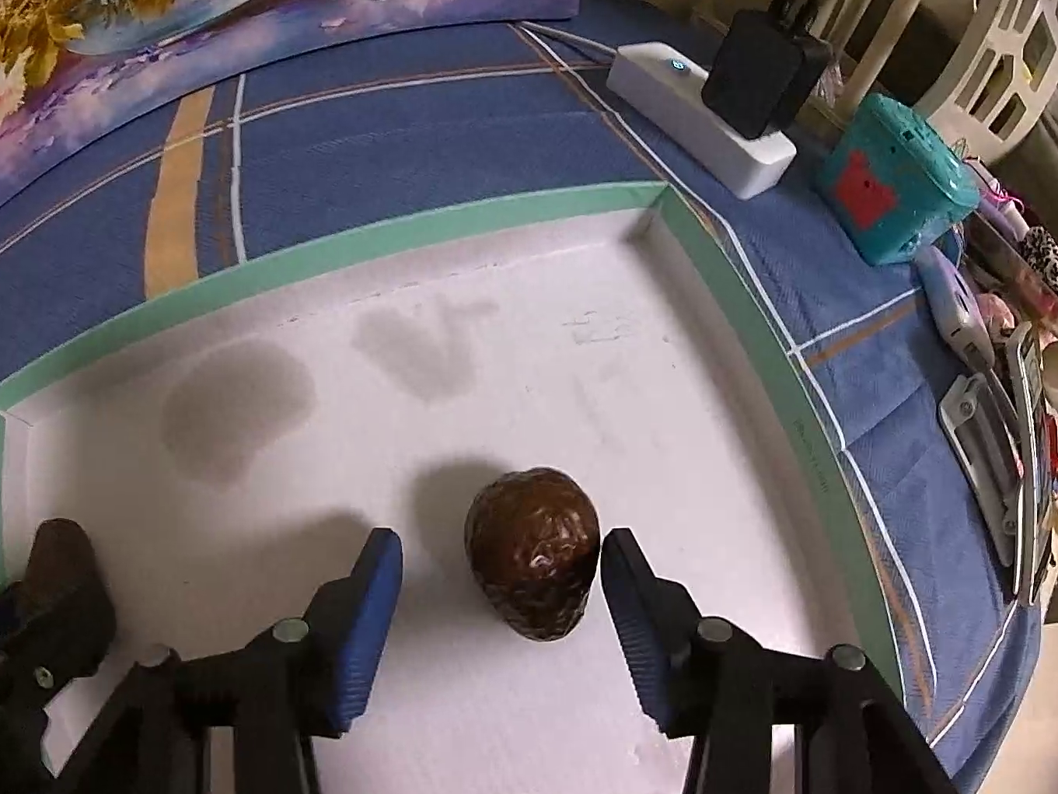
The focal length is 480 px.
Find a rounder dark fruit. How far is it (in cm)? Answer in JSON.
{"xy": [533, 562], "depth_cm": 10.8}
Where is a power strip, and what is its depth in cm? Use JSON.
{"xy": [703, 117], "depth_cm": 20.2}
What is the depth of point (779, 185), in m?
0.223
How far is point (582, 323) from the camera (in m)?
0.170
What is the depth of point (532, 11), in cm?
26.2
